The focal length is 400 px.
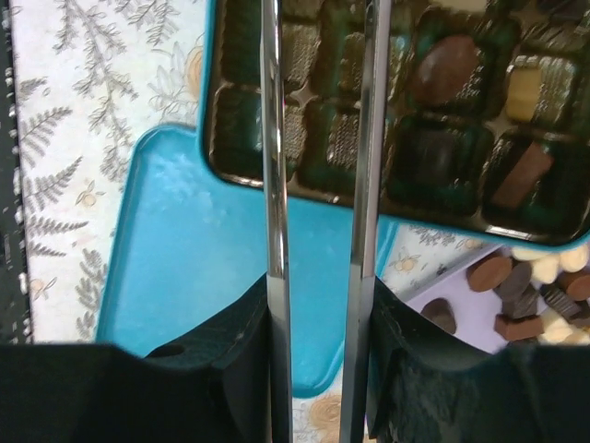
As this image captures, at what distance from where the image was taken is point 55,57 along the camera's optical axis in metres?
0.239

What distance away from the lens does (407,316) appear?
92 mm

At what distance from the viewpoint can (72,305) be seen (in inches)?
11.40

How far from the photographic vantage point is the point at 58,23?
23.3 centimetres

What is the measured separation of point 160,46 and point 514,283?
30.2 centimetres

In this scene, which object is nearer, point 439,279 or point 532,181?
point 532,181

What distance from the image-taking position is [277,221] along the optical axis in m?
0.099

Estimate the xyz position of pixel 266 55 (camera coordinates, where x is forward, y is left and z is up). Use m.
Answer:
(0.094, 0.006, 0.039)

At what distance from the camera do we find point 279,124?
97 millimetres

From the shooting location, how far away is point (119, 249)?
0.911 feet

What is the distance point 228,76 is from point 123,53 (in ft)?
0.333

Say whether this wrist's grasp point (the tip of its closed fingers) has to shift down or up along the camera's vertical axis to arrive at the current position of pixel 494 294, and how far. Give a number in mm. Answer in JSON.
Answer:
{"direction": "down", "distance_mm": 42}

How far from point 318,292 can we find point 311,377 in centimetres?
8.0

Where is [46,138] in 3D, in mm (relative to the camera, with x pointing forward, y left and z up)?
(252, 151, 50)

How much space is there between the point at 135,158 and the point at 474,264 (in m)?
0.256

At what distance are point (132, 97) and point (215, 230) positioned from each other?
98 millimetres

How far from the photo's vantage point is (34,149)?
9.99 inches

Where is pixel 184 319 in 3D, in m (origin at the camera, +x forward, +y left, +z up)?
(0.300, 0.081, -0.073)

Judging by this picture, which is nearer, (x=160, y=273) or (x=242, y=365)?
(x=242, y=365)

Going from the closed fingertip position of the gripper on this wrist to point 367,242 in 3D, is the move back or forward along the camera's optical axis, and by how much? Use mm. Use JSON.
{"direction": "back", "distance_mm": 51}

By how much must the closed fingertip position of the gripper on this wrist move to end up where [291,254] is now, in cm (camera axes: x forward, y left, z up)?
(14.3, 1.2, -0.4)

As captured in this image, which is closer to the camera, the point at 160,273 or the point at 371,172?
the point at 371,172

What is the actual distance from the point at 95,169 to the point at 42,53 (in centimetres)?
6.9

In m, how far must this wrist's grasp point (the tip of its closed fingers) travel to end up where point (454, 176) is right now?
0.074

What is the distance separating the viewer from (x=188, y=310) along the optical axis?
0.298 metres

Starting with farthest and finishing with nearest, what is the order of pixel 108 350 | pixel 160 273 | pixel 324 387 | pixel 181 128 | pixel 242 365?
1. pixel 324 387
2. pixel 160 273
3. pixel 181 128
4. pixel 242 365
5. pixel 108 350

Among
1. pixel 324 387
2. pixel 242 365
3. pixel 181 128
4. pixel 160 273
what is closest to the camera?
pixel 242 365
